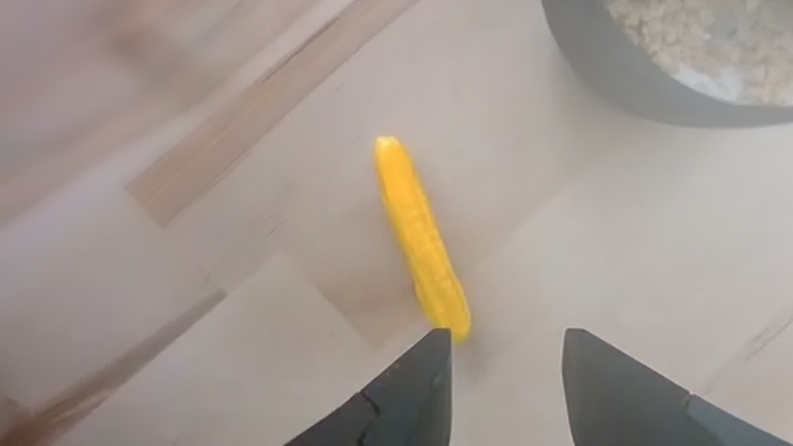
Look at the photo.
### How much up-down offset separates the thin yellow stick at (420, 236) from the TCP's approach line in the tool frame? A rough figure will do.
Up by 1 centimeter

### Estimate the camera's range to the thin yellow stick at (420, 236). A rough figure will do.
15 centimeters

